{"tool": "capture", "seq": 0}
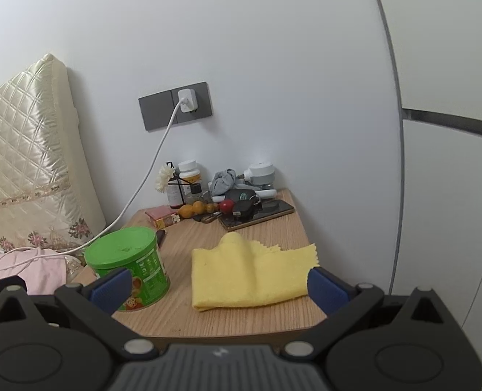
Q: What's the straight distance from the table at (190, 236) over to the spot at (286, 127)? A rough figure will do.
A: The distance is about 309 mm.
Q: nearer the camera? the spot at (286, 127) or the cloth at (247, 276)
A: The cloth at (247, 276), by the look of it.
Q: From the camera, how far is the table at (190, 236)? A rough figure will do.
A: About 469 mm.
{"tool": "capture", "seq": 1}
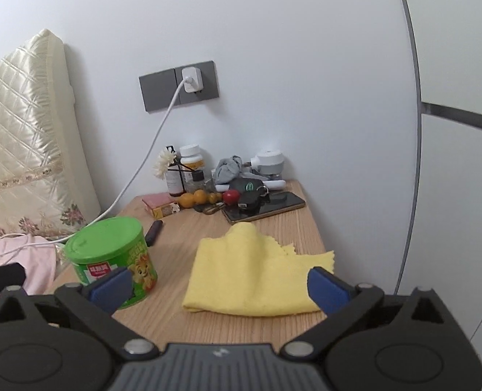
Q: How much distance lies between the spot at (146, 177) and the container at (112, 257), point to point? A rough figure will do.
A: The distance is about 387 mm.
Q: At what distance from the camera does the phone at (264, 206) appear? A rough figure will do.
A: About 447 mm from the camera.
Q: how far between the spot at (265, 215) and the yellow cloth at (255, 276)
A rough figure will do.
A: Around 166 mm, point to point.
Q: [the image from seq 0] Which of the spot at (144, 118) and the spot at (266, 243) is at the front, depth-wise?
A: I'd say the spot at (266, 243).
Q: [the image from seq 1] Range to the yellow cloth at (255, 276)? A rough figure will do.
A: Its depth is about 270 mm.
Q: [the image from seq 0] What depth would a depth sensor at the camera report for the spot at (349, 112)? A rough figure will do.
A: That's 552 mm.
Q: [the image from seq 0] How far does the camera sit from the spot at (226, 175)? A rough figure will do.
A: About 560 mm from the camera.
